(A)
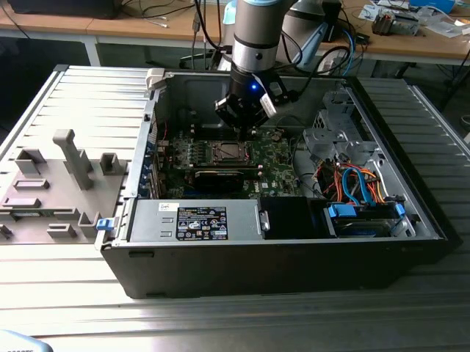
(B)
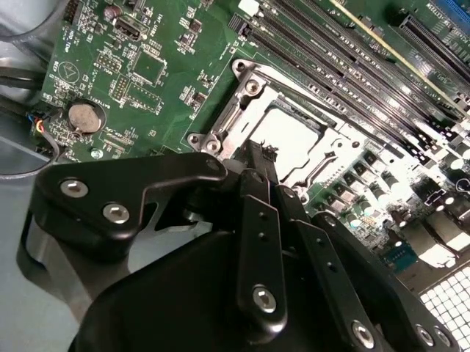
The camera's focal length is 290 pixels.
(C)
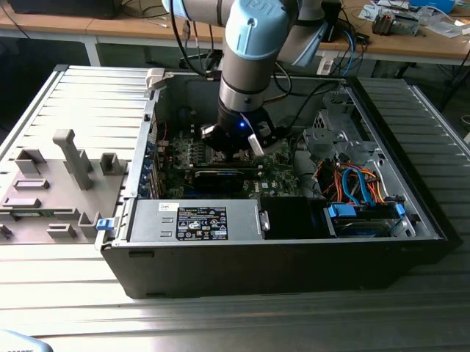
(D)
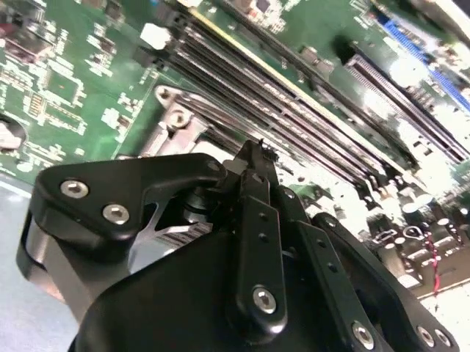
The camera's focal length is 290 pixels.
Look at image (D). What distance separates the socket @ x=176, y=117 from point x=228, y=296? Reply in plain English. The distance separating the socket @ x=176, y=117 and point x=228, y=296 is roughly 11 cm.
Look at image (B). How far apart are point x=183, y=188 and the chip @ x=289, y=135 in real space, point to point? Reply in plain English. From point x=183, y=188 to the chip @ x=289, y=135 it is 11 cm.
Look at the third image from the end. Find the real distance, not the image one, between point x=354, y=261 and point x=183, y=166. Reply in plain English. Point x=183, y=166 lies at a distance from point x=354, y=261 of about 7 cm.
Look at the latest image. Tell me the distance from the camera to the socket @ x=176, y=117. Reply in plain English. Along the camera's viewing axis, the socket @ x=176, y=117 is 15 cm out.
